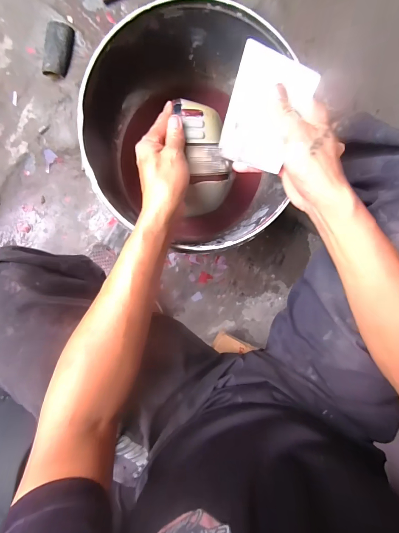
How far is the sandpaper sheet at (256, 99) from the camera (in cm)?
31.0
